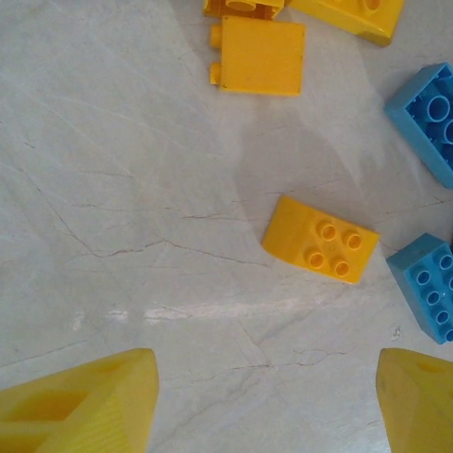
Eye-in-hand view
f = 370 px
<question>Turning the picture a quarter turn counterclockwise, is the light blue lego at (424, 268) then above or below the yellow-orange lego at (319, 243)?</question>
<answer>above</answer>
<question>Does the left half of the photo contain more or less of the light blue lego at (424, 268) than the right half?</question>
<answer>less</answer>
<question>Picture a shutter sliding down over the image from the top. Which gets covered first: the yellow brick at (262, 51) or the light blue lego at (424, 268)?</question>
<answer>the yellow brick</answer>
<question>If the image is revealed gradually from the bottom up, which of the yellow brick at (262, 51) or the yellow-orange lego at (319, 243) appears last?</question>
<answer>the yellow brick</answer>
